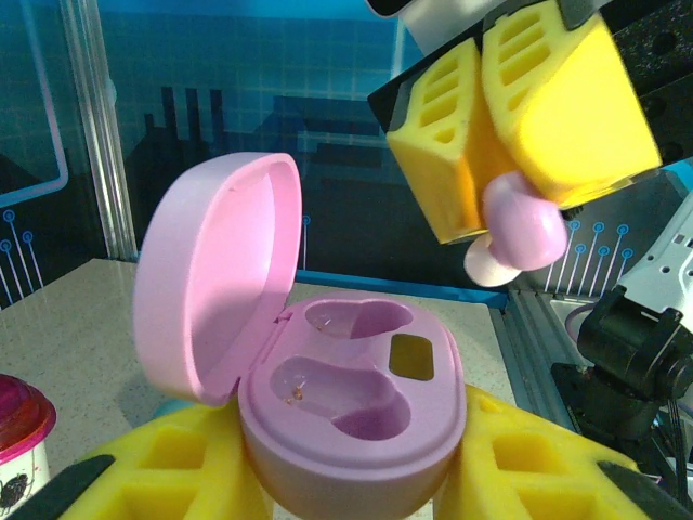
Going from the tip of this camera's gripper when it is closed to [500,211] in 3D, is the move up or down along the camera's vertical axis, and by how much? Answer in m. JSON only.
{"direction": "up", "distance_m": 0.043}

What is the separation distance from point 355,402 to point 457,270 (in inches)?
27.06

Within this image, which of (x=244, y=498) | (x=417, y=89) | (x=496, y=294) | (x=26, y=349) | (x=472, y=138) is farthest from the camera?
(x=496, y=294)

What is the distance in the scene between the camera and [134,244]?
81.3cm

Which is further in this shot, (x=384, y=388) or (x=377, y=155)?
(x=377, y=155)

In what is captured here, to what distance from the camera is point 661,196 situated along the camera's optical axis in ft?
2.08

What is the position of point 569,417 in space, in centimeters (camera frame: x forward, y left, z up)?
(45.7, -24.4, -17.3)

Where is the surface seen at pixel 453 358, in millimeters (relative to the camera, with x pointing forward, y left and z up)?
(83, -21, -19)

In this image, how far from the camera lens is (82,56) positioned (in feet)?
2.18

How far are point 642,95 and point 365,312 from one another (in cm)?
10.9

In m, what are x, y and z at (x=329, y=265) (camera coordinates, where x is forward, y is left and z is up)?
(0.773, 0.031, -0.012)

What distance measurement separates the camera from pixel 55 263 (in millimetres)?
687

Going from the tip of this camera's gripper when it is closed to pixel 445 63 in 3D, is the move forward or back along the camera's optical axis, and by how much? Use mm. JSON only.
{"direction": "forward", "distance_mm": 26}

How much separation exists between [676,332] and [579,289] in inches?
14.86

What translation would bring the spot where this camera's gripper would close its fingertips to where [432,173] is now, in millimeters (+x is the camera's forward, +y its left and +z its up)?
(1, -18, 53)

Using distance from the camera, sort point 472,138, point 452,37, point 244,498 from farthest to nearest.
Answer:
point 452,37
point 472,138
point 244,498

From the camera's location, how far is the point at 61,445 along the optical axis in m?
0.39

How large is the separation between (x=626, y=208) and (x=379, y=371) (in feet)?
2.37

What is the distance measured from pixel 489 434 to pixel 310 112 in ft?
2.18

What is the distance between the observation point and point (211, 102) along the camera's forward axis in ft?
2.27

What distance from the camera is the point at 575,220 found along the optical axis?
668 mm

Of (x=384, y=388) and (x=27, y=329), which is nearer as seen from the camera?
(x=384, y=388)

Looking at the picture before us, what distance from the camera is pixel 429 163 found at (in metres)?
0.09

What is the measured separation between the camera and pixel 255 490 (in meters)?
0.06

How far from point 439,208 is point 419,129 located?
0.064 ft

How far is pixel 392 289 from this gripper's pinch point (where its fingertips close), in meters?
0.65

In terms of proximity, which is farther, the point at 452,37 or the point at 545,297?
the point at 545,297
